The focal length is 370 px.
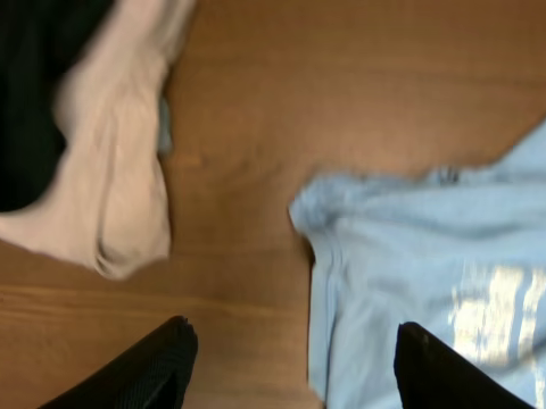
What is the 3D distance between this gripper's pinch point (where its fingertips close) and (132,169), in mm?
216

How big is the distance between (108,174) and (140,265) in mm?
74

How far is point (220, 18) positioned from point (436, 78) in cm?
19.6

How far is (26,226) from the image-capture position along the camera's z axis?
282mm

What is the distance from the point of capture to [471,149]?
12.25 inches

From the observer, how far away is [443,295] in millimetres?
308

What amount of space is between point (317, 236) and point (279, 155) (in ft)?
0.254

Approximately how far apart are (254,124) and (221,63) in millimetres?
61

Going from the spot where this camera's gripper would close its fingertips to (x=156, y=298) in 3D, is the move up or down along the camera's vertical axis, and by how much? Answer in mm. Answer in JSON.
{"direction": "down", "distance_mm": 45}

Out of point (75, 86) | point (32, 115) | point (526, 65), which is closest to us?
point (32, 115)

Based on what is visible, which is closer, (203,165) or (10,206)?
(10,206)

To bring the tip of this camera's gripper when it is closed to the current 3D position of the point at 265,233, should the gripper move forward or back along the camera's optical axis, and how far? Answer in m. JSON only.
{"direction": "forward", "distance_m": 0.220}

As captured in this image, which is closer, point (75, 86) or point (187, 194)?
point (75, 86)

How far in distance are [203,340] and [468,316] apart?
0.227 metres

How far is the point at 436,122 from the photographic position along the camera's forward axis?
0.313 m

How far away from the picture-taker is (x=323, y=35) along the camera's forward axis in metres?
0.320

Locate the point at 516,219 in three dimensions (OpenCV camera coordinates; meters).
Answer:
(0.213, 0.013, 0.308)

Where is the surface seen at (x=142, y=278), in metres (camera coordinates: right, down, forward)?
(-0.109, 0.063, 0.318)

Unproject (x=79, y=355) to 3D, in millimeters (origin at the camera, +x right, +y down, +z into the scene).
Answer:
(-162, 127, 318)

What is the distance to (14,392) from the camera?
31.9 centimetres

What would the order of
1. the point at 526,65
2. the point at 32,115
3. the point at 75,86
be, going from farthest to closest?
the point at 526,65 > the point at 75,86 > the point at 32,115

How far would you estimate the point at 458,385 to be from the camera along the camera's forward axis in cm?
6.0

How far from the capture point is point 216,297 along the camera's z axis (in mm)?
315

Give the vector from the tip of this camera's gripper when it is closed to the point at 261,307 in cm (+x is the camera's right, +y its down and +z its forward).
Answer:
(-1.5, 5.3, 21.8)

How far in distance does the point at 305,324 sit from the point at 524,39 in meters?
0.317

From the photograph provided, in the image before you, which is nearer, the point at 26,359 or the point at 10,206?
the point at 10,206

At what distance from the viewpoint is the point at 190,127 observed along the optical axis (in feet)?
1.053
